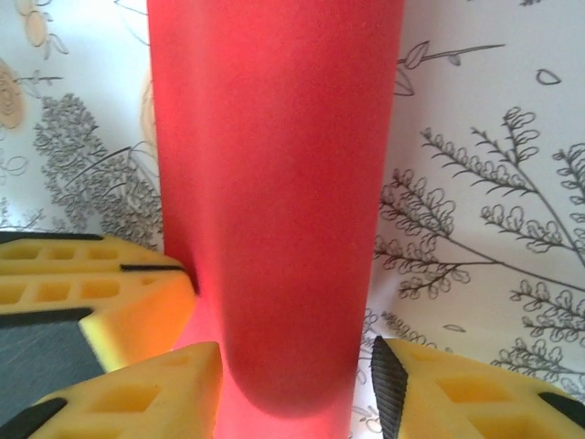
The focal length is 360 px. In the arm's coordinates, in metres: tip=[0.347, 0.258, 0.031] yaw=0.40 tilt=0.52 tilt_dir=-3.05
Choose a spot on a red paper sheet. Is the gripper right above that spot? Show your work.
Red paper sheet: at (272, 91)
Going straight down, the gripper lands at: (299, 355)
Offset right in the image: about -0.003 m
Offset up in the image: about 0.065 m
Image right, in the arm's axes = (cos(yaw), sin(yaw)) = (cos(0.40), sin(0.40)) = (0.921, 0.389)
Image up, in the arm's axes = (-sin(yaw), cos(yaw)) = (-0.389, 0.921)
Move = offset right * image right + offset up * image up = -0.003 * (0.921, 0.389) + 0.065 * (-0.389, 0.921) = (-0.028, 0.059) m
New position = tip + move = (0.347, 0.258) + (-0.028, 0.059) = (0.319, 0.317) m
Distance to move = sqrt((-0.028)^2 + 0.059^2) = 0.065 m
Lined up (within 0.02 m)? 0.065 >= 0.02, so no
